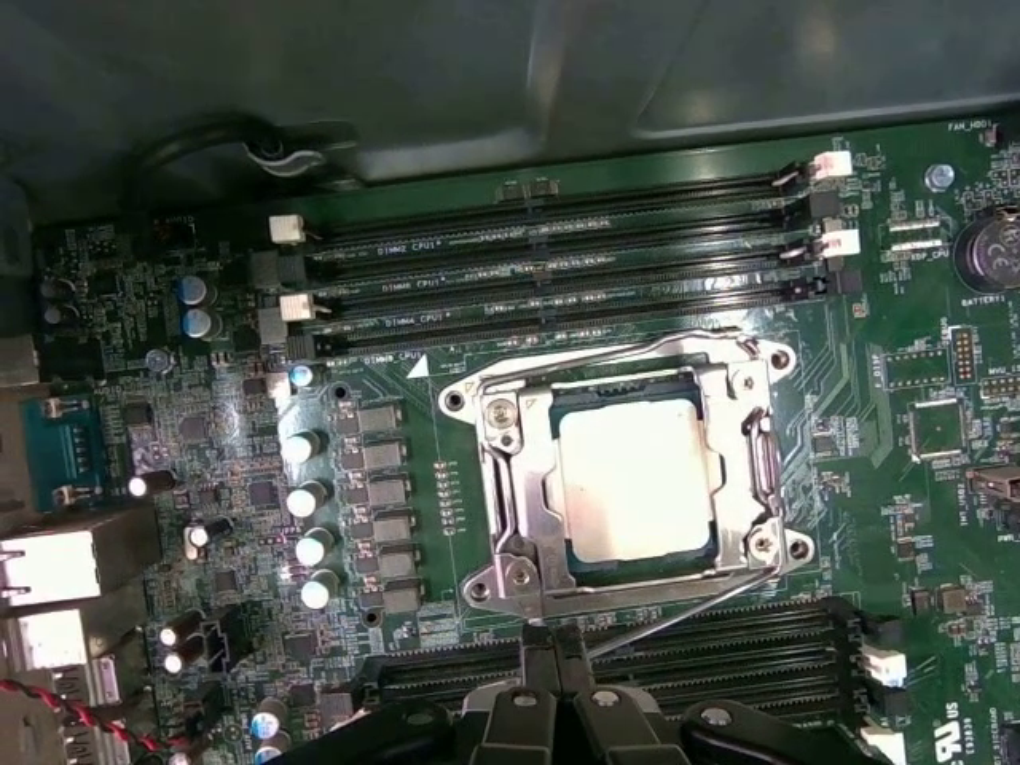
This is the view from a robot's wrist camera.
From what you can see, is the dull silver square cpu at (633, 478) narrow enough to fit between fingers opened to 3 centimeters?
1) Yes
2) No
2

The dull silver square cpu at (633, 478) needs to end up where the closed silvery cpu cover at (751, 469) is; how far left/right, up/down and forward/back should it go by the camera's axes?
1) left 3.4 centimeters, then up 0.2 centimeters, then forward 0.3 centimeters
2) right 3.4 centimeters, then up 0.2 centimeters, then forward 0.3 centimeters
2

